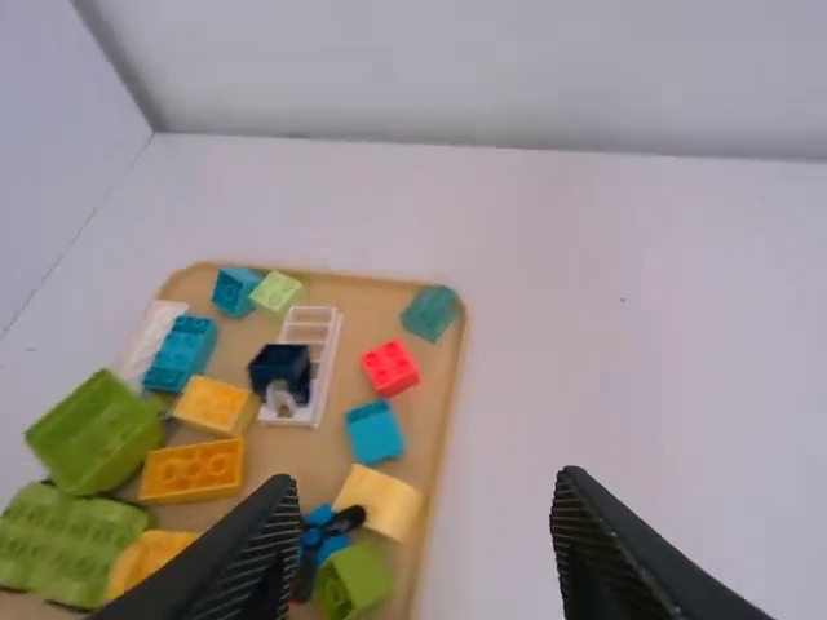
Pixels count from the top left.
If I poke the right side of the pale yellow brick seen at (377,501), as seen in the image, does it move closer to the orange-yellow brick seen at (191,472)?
yes

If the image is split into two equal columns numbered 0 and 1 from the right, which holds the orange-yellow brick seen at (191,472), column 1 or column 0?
column 1

